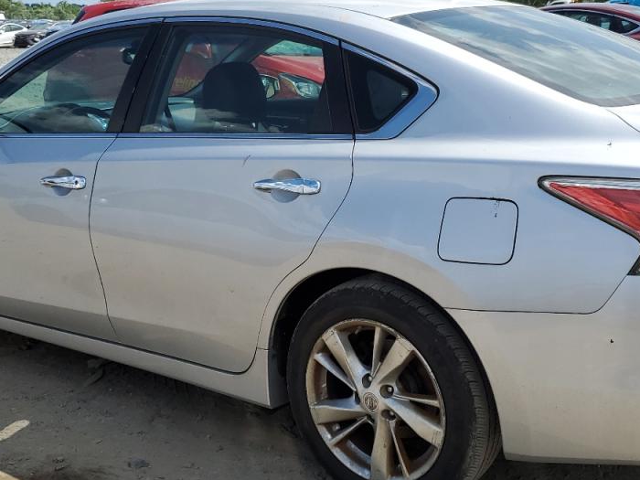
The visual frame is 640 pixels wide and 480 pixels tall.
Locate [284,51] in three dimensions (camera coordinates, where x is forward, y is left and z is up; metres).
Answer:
(3.41, 0.12, 0.67)

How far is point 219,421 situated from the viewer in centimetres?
391

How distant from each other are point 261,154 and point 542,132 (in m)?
0.98

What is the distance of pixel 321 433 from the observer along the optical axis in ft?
10.5

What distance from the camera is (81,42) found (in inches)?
159

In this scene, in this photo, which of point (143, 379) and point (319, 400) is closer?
point (319, 400)

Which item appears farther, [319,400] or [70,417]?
[70,417]

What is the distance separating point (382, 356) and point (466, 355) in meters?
0.32

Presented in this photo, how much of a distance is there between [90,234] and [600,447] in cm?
206

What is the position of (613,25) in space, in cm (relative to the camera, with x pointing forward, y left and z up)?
(1260, -390, 286)

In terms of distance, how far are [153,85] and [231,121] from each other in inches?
17.5

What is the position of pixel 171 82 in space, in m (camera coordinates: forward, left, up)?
(3.68, 0.56, 0.60)

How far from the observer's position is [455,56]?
9.84 ft

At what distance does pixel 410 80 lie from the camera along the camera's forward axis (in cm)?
302

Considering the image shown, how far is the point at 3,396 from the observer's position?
168 inches

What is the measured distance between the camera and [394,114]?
9.92 ft

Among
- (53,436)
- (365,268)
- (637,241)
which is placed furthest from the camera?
(53,436)

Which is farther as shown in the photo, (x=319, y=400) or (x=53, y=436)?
(x=53, y=436)

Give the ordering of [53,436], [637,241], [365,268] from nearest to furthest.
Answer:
1. [637,241]
2. [365,268]
3. [53,436]

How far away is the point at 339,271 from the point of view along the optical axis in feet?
10.0

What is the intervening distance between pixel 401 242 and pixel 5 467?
1.83m

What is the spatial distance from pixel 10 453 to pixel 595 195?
2.45m

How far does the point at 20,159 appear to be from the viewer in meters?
4.03
